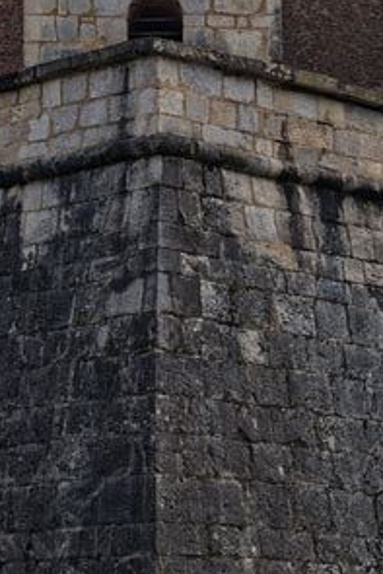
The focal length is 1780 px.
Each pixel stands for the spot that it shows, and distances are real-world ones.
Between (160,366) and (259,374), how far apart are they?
0.81 metres

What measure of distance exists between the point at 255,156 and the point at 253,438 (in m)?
1.86

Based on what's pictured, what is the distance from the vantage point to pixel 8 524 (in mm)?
10701

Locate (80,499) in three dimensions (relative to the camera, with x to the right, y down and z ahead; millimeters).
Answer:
(-647, 1238, 10372)

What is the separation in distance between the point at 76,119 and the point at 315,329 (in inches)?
80.1

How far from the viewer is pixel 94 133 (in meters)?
11.2

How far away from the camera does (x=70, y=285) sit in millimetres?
11020

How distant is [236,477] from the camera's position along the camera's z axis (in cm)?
1046

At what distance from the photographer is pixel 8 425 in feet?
36.1

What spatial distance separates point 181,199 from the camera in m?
10.9

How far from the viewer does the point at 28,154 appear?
11603 mm

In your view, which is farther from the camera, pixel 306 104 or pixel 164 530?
pixel 306 104

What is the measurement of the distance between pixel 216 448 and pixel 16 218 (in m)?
2.20

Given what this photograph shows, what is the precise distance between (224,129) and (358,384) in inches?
72.9

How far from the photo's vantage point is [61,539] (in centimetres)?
1037

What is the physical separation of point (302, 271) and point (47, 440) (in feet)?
6.66

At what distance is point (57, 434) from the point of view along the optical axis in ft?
35.0

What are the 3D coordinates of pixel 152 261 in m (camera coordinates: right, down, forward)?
(-0.23, -0.15, 10.62)

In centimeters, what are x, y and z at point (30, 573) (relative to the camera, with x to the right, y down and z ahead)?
(-95, 168, 1043)
